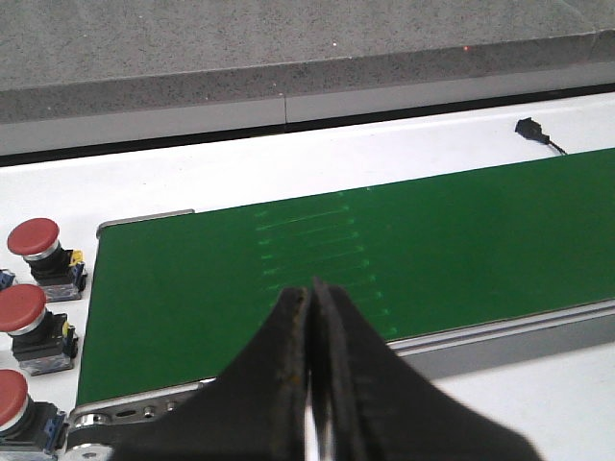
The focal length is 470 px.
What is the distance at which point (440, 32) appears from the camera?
561 millimetres

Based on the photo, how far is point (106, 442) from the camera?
27.3cm

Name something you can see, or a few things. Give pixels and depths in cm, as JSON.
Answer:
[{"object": "white table", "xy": [403, 134], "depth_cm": 58.1}]

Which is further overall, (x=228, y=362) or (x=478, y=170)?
(x=478, y=170)

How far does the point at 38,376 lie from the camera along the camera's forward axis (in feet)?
1.218

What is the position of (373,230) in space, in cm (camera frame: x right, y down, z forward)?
(5.3, 1.8, 38.1)

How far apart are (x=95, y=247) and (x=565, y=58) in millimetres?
578

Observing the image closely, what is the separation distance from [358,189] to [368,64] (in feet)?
0.625

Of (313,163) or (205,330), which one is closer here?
(205,330)

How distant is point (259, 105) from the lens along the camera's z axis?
1.830 feet

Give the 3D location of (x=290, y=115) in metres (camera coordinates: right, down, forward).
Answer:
(-0.022, -0.115, 0.579)

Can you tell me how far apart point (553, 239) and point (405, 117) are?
285 mm

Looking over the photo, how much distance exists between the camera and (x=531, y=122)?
0.573m

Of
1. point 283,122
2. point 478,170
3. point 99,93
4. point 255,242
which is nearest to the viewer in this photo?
point 255,242

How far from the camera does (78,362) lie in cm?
37.8

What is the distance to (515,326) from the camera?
0.326 metres

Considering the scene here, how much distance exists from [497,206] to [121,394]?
12.38 inches

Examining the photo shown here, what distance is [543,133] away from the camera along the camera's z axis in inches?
22.64
